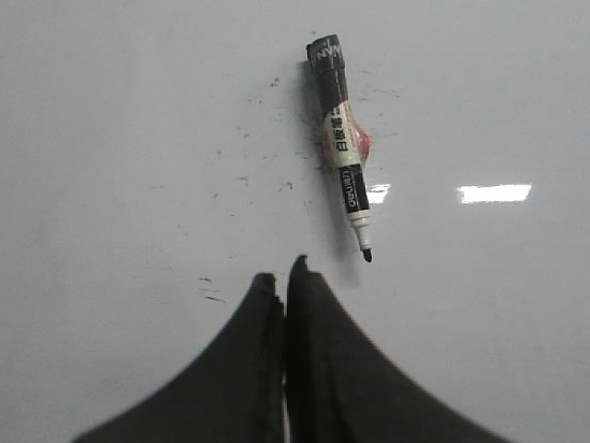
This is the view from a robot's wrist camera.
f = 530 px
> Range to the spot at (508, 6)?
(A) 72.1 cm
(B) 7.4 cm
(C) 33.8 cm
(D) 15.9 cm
(C) 33.8 cm
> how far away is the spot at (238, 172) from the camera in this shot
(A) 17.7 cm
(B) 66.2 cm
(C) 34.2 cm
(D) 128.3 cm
(C) 34.2 cm
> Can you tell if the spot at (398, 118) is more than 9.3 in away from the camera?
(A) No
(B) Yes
(B) Yes
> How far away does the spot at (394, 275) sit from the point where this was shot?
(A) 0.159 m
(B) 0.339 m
(B) 0.339 m
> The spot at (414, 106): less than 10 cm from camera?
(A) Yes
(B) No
(B) No
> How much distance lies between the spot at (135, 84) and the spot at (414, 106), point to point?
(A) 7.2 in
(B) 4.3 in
(A) 7.2 in
